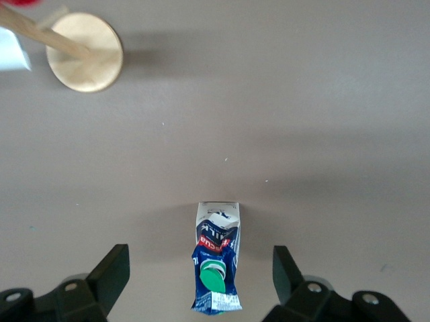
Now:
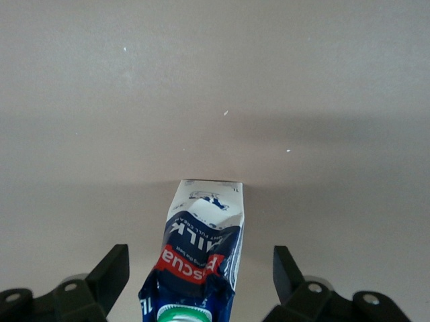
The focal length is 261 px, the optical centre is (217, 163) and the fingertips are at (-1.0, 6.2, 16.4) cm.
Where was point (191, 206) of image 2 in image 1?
[209, 217]
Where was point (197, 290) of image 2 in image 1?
[218, 255]
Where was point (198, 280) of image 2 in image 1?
[218, 250]
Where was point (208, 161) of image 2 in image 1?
[216, 189]
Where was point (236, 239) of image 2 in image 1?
[236, 233]
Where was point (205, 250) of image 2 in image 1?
[220, 239]
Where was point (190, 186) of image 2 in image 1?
[206, 206]
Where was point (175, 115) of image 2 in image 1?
[193, 161]
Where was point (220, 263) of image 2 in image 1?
[228, 243]
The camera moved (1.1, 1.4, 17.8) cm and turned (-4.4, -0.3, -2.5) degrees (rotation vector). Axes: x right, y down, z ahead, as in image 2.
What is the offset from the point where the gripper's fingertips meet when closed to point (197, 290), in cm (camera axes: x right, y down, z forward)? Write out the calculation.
Same point in image 1: (218, 255)
Lens distortion: small
With the camera's turn undone = (218, 255) rotated by (4.4, 0.3, 2.5) degrees = (216, 233)
Disparity in y = 233 - 290 = -57 px
Pixels from centre = 233 - 163 = 70 px
Depth = (focal length × move down - pixels from centre × move ahead) / disparity = (261 × 1.4 - 70 × 17.8) / (-57) = (365.4 - 1246) / (-57) = -880.6 / (-57) = 15.4 cm
Right of the camera = (x - centre x) × depth / focal length = (197 - 217) × 15.4 / 261 = -1.2 cm
Down from the camera = (y - centre y) × depth / focal length = (290 - 163) × 15.4 / 261 = 7.5 cm
From the fingertips = (right, down, depth) - fingertips = (-1.2, 7.5, 15.4) - (-1.0, 6.2, 16.4) = (-0.2, 1.3, -1.0) cm
Is that point where the fingertips would close? maybe
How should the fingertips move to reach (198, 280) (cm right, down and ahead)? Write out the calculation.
Same point in image 1: (218, 250)
Lens distortion: small
With the camera's turn undone = (218, 250) rotated by (4.4, 0.3, 2.5) degrees = (216, 228)
Disparity in y = 228 - 280 = -52 px
Pixels from centre = 228 - 163 = 65 px
Depth = (focal length × move down - pixels from centre × move ahead) / disparity = (261 × 1.4 - 65 × 17.8) / (-52) = (365.4 - 1157) / (-52) = -791.6 / (-52) = 15.2 cm
Right of the camera = (x - centre x) × depth / focal length = (198 - 217) × 15.2 / 261 = -1.1 cm
Down from the camera = (y - centre y) × depth / focal length = (280 - 163) × 15.2 / 261 = 6.8 cm
From the fingertips = (right, down, depth) - fingertips = (-1.1, 6.8, 15.2) - (-1.0, 6.2, 16.4) = (-0.1, 0.6, -1.2) cm
Is that point where the fingertips would close? yes
